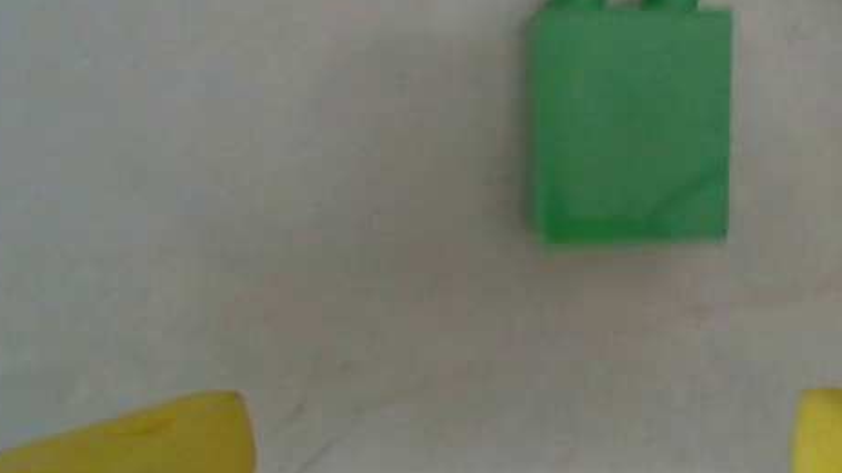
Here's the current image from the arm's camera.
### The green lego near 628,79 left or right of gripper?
right

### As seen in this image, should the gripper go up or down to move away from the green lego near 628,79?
down

